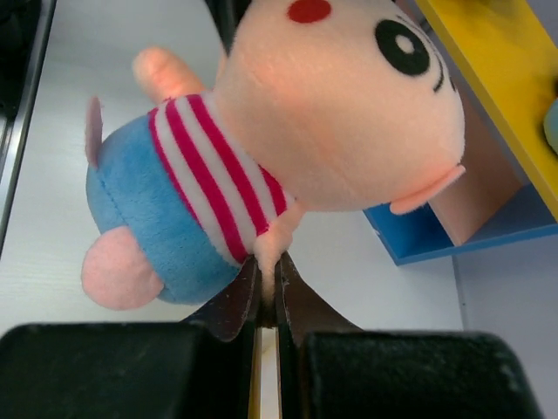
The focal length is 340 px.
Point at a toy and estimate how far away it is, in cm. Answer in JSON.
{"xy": [332, 111], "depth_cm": 10.8}
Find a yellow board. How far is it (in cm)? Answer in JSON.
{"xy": [497, 41], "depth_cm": 39.2}
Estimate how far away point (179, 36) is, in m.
0.553
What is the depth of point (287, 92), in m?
0.107
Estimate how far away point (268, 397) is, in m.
0.447
